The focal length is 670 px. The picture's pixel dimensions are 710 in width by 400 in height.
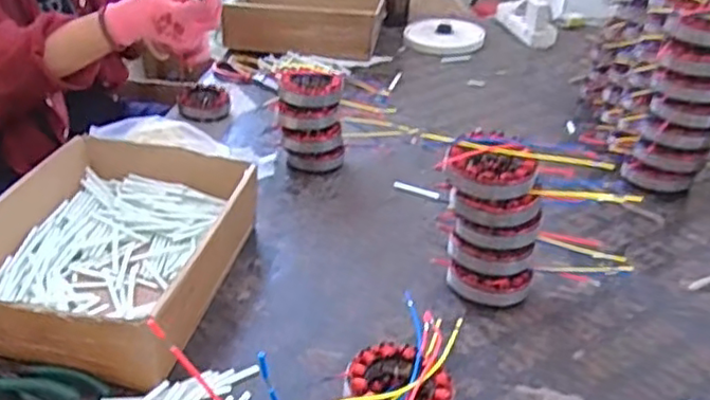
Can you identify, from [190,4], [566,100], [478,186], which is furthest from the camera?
[566,100]

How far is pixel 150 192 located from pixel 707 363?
0.627 metres

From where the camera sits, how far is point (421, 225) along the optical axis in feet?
2.828

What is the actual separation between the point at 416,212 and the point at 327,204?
0.116 metres

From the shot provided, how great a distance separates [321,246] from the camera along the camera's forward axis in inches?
32.36

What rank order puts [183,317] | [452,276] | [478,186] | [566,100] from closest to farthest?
[183,317] → [478,186] → [452,276] → [566,100]

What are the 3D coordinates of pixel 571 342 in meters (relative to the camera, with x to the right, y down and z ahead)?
(0.213, 0.144, 0.704)

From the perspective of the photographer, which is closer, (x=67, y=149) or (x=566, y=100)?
(x=67, y=149)

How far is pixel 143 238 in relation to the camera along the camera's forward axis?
0.776 meters

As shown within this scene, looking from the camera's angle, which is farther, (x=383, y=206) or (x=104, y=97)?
(x=104, y=97)

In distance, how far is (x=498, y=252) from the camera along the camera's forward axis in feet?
2.382

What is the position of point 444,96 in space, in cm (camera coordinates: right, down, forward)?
(14.7, -17.3, 121.3)

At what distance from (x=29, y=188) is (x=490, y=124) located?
2.335 feet

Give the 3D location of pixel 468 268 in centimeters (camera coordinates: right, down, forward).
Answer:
(11.7, 7.4, 73.7)

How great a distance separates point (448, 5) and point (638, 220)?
966 millimetres

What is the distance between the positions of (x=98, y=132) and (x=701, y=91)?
0.740 metres

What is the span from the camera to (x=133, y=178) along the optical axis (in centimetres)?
83.8

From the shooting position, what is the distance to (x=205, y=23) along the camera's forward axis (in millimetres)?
885

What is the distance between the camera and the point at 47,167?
76.8cm

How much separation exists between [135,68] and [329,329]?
1118 millimetres

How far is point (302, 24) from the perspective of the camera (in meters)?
1.320

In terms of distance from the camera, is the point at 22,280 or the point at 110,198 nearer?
the point at 22,280

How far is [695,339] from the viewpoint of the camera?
2.348ft
